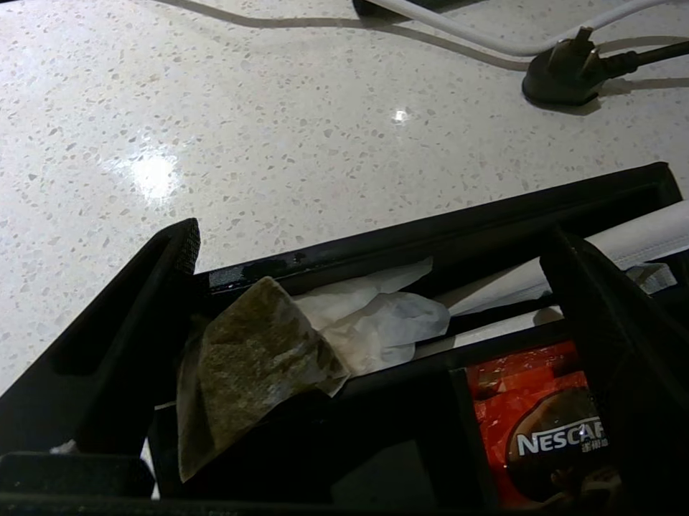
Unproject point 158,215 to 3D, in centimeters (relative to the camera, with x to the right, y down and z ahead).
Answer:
(-9.0, -2.0, 22.1)

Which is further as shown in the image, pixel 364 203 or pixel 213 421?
pixel 364 203

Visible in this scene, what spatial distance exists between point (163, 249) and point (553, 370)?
0.401ft

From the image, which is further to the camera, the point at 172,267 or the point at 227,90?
the point at 227,90

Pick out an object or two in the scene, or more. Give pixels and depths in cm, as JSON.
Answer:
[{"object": "grey-green tea bag", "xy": [247, 365], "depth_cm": 10.2}]

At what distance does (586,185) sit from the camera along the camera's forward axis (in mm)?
137

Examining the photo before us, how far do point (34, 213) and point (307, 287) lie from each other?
0.169m

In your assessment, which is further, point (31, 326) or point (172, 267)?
point (31, 326)

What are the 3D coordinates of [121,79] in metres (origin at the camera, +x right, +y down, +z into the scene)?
(-0.122, -0.098, 0.249)

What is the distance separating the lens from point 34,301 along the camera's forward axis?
0.204m

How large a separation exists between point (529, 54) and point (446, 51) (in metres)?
0.049

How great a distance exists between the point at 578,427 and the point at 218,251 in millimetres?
162

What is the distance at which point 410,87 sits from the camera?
0.256 meters

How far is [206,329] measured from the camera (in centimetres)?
10.5

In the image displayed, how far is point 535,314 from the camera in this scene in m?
0.144

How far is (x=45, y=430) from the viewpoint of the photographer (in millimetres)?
63

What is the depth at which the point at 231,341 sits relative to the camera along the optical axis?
0.101m

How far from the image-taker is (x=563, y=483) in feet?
0.509
